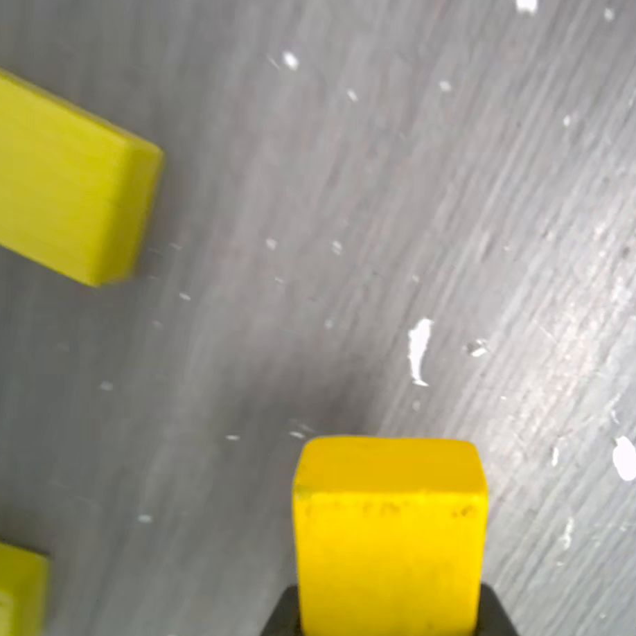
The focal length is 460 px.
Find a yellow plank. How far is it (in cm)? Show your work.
Location: (389, 499)
Edges: (301, 610), (477, 610)
Size in pixels = 477 - 301 = 176 px
Physical size ≈ 2.8 cm
Depth = focal length × physical size / size in pixels = 460 × 2.8 / 176 = 7.3 cm
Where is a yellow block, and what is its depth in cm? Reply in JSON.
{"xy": [56, 170], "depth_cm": 9.0}
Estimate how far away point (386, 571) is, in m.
0.072
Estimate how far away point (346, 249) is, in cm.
10.7
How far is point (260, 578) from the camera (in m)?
0.131
